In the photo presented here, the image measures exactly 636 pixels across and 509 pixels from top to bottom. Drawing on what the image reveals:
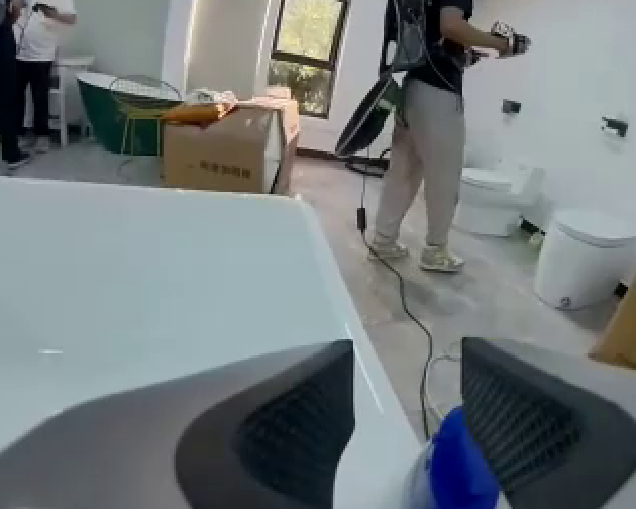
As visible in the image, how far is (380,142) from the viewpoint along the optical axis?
347.5 cm

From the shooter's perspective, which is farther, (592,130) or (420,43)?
(592,130)

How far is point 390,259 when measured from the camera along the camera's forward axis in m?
1.70

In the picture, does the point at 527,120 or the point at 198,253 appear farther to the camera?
the point at 527,120

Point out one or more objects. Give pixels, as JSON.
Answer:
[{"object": "blue-capped bottle", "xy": [437, 491]}]

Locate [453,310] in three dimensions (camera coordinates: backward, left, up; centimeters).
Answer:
(-135.1, -62.0, -28.3)

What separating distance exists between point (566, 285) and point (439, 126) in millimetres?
1101

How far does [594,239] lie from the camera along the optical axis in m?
1.07

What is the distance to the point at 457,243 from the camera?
1.95 m

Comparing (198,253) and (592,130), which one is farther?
(592,130)

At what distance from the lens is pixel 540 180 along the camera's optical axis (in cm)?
194.3

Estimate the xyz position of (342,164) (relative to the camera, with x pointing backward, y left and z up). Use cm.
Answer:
(-339.1, -24.8, 101.7)

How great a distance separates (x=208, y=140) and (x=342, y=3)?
7.903 feet

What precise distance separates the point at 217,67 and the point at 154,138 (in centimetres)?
117.0

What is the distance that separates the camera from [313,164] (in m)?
3.21

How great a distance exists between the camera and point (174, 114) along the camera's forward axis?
1903 millimetres

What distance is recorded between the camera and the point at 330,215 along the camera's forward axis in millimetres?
2140

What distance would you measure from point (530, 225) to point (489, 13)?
8.369ft
